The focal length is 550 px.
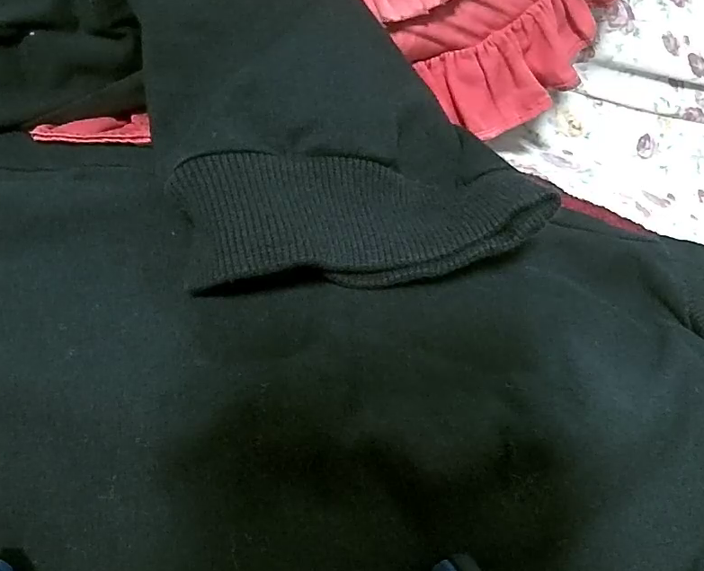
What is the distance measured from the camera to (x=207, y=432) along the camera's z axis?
113 mm

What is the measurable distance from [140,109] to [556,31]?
0.205m

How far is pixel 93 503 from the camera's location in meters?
0.098

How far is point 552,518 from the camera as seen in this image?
0.109 m

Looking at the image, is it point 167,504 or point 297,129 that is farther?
point 297,129

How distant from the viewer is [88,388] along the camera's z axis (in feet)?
0.377

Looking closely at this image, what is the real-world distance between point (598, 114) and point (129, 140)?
315 millimetres

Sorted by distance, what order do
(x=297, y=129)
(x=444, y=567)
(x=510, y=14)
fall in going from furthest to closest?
(x=510, y=14) → (x=297, y=129) → (x=444, y=567)

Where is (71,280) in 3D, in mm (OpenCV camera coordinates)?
(-74, -4, 135)

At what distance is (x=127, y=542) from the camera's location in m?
0.094

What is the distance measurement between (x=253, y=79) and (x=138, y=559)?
13.0cm

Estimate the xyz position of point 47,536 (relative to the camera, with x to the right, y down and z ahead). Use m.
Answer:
(-0.061, 0.050, 0.092)

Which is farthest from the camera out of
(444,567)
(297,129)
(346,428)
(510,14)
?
(510,14)

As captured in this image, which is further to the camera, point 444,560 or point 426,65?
point 426,65

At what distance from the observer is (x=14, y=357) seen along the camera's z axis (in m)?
0.117

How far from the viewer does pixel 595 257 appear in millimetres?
175

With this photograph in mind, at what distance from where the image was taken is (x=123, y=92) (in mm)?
185

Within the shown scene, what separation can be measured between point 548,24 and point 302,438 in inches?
9.55

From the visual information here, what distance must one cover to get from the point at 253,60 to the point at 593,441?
136 millimetres

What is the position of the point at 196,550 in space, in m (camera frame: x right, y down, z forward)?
(-0.029, 0.052, 0.097)

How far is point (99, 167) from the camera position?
166 mm

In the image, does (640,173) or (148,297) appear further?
(640,173)

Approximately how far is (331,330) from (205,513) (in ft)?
0.177
